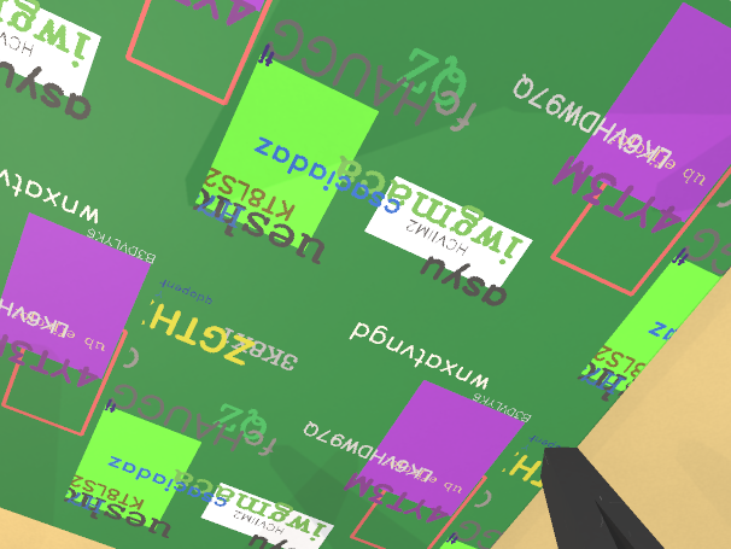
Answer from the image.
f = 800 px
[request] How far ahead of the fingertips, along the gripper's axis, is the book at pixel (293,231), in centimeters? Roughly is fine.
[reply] 4 cm
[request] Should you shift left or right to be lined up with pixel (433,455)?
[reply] right
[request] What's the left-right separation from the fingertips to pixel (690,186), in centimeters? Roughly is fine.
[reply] right 6 cm
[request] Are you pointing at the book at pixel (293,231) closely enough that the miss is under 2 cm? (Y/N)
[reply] Y
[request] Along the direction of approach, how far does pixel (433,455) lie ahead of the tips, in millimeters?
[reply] 42 mm
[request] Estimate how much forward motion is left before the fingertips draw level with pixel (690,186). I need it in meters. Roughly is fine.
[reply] 0.04 m
